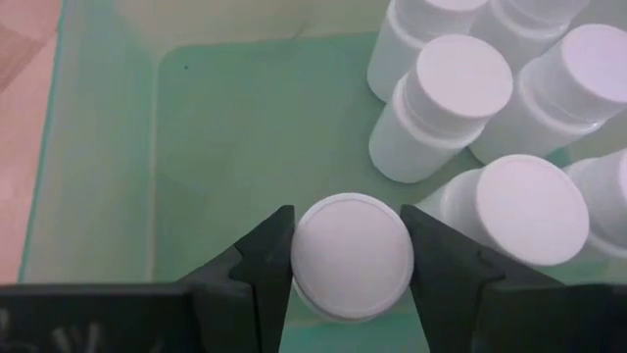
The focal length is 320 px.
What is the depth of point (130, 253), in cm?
14.4
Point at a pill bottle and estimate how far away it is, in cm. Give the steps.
Location: (352, 257)
Edges: (352, 192), (352, 320)
Size in pixels = 320 - 192 = 128 px
Physical size ~ 3.6 cm
Depth = focal length * physical size / size in pixels = 320 * 3.6 / 128 = 9.0 cm
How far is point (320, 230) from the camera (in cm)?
9.5
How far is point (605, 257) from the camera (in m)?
0.119
